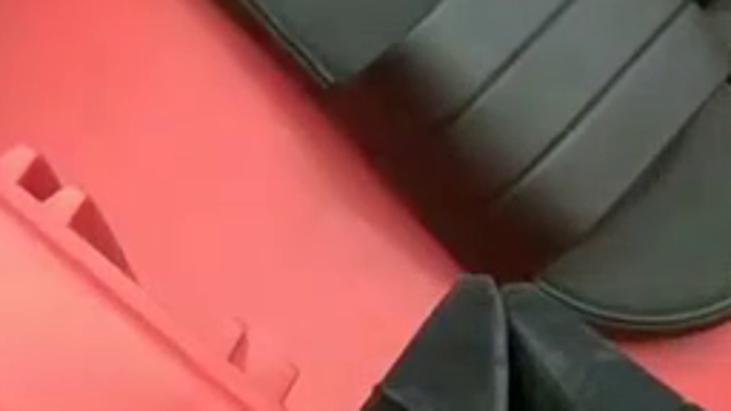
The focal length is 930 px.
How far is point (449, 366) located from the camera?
82 mm

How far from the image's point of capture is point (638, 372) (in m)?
0.08

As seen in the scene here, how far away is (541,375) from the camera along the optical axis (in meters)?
0.08

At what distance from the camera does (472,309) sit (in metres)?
0.10

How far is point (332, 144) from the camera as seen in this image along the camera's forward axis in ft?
0.74

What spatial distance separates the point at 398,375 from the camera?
8.0cm
